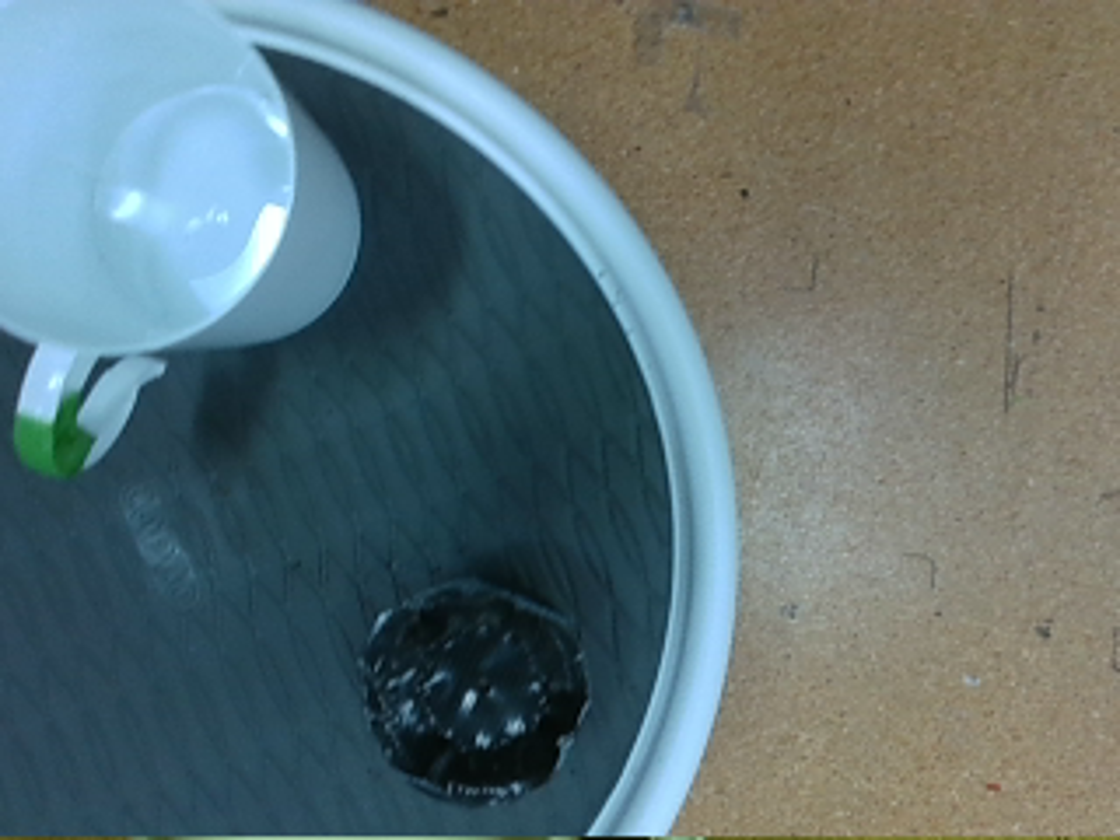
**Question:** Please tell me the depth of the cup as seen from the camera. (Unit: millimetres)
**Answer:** approx. 276 mm

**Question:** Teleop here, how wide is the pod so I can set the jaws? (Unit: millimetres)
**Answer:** approx. 51 mm

